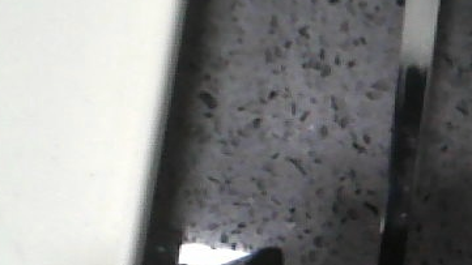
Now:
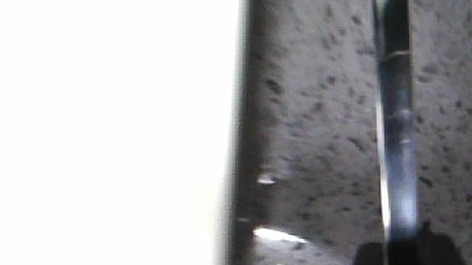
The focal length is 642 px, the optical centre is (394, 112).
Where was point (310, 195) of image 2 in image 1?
[240, 221]
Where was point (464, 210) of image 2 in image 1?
[413, 241]
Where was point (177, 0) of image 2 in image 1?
[111, 4]
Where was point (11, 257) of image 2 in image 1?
out of view
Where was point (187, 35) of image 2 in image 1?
[119, 41]
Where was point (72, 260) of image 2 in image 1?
out of view
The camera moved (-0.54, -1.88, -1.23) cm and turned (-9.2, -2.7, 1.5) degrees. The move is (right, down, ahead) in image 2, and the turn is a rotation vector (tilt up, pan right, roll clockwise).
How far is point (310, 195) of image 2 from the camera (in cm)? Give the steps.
Match in image 1: (240, 221)
Lens distortion: small
Without the rotation = (240, 221) rotated by (9.2, 2.7, -1.5) degrees = (275, 120)
Parallax in y = 120 − 195 = -75 px
Pixels from centre = 120 − 112 = 8 px
Depth = (focal length × move down − pixels from centre × move ahead) / parallax = (642 × (-1.88) − 8 × (-1.23)) / (-75) = (-1206.96 − (-9.84)) / (-75) = -1197.12 / (-75) = 16.0 cm
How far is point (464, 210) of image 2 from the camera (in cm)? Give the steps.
Match in image 1: (413, 241)
Lens distortion: small
Without the rotation = (413, 241) rotated by (9.2, 2.7, -1.5) degrees = (445, 135)
Parallax in y = 135 − 210 = -75 px
Pixels from centre = 135 − 112 = 23 px
Depth = (focal length × move down − pixels from centre × move ahead) / parallax = (642 × (-1.88) − 23 × (-1.23)) / (-75) = (-1206.96 − (-28.29)) / (-75) = -1178.67 / (-75) = 15.7 cm
